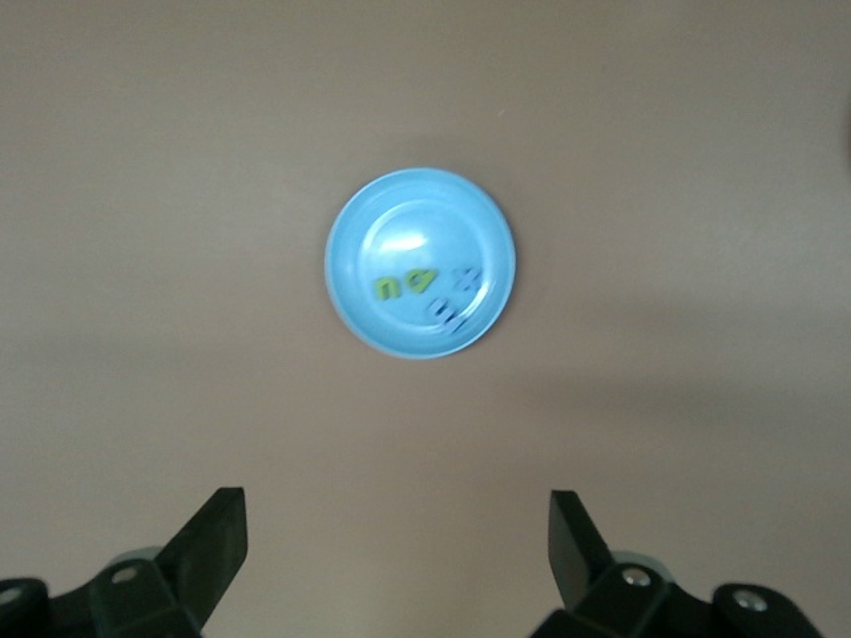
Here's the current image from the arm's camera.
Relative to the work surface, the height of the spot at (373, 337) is 19 millimetres.
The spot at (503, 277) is 19 millimetres above the work surface.
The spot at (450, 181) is 22 millimetres above the work surface.
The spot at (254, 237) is 0 millimetres above the work surface.
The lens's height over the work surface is 567 millimetres.
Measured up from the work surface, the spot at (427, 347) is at 17 millimetres.
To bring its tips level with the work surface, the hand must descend 413 millimetres.
